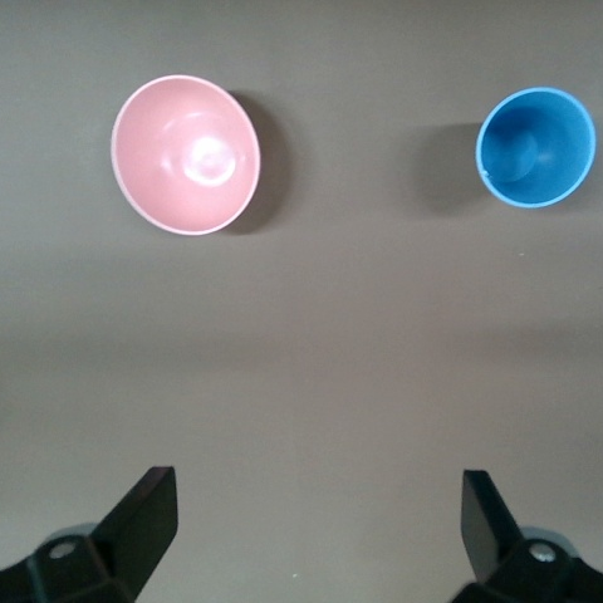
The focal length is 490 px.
Report the depth value at the bowl located at <184, 143>. Roughly is fine. 46 cm
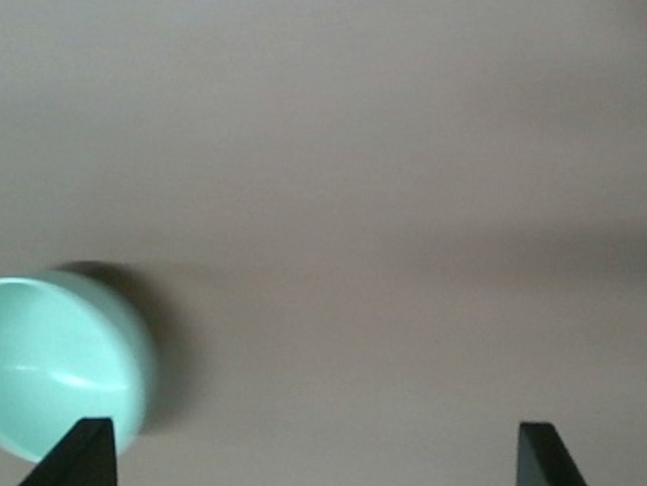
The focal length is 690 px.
Report the depth value at the bowl located at <43, 352>. Roughly is fine. 47 cm
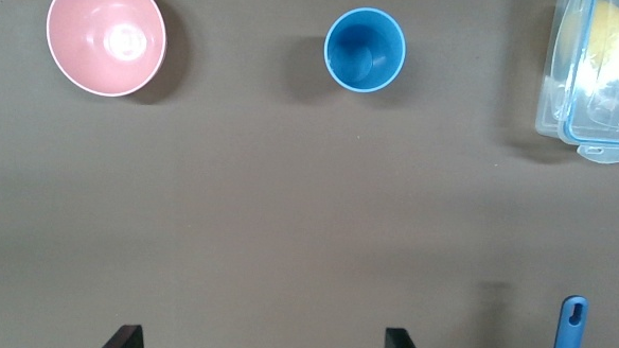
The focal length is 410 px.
Report the depth value at the cup located at <364, 41>. Roughly is fine. 50 cm
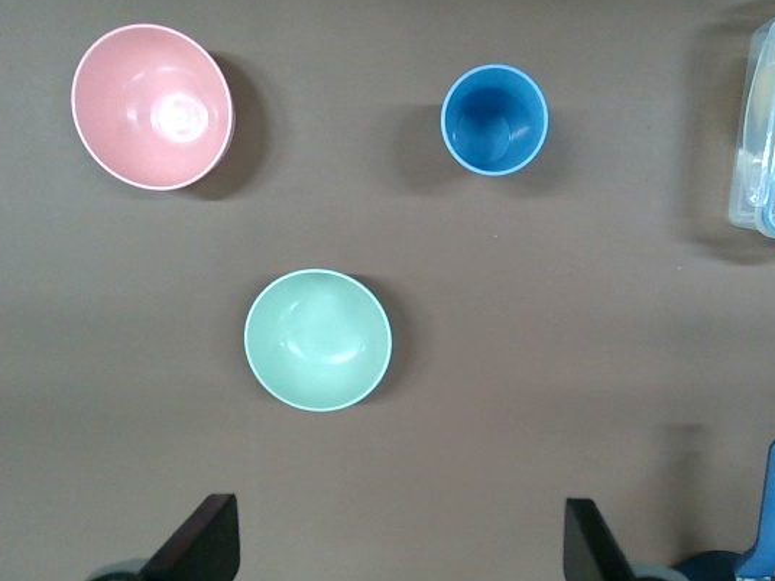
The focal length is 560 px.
Report the depth value at the green bowl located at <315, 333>. Roughly is fine. 56 cm
